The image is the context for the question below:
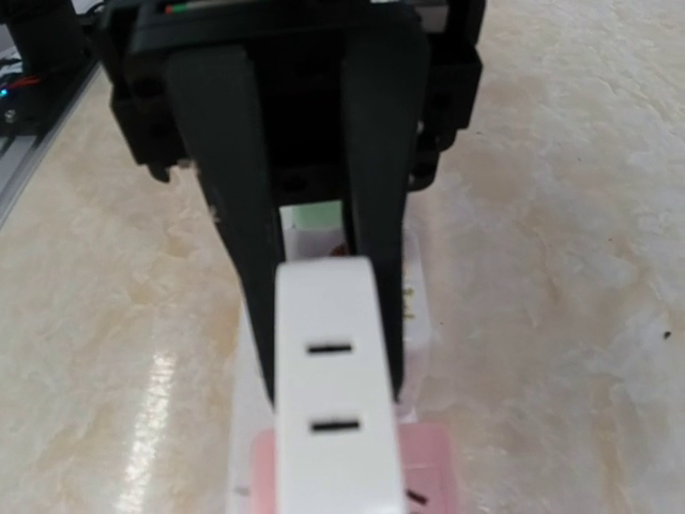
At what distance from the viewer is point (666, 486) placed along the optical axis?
21.8 centimetres

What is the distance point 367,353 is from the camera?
0.261 feet

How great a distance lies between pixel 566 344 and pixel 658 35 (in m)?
0.38

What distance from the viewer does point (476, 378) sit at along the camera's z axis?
0.854ft

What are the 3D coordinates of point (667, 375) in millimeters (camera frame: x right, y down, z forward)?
(170, 61, 252)

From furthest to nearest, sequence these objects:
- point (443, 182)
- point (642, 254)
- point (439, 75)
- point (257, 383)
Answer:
1. point (443, 182)
2. point (642, 254)
3. point (257, 383)
4. point (439, 75)

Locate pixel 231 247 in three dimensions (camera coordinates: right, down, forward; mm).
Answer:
(-21, -2, 108)

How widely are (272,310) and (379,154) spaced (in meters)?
0.04

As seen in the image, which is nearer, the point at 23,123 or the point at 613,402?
the point at 613,402

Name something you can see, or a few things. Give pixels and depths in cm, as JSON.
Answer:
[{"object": "plug", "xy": [333, 418], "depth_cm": 7.1}]

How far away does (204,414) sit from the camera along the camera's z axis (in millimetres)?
256

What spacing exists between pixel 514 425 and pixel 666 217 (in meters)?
0.18

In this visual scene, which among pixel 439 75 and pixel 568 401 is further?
pixel 568 401

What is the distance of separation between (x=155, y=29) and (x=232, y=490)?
0.550 ft

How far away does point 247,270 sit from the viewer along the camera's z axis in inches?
4.16

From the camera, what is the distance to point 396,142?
11.1cm

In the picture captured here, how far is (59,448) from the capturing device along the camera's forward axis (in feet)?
0.81

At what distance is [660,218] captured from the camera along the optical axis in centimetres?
31.8
